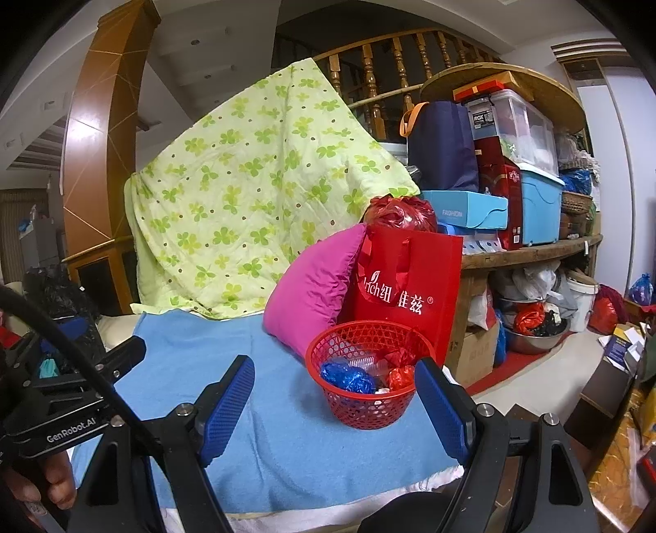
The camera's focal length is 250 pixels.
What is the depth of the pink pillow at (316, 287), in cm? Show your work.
Real span: about 38.3 cm
Opposite edges: (281, 341), (359, 224)
Span in the image = sqrt((359 - 281)^2 + (341 - 224)^2) = 141 px
Depth = focal length * real span / span in the image = 250 * 38.3 / 141 = 67.9 cm
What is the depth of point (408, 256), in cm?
51.1
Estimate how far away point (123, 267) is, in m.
0.951
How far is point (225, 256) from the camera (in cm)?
117.7
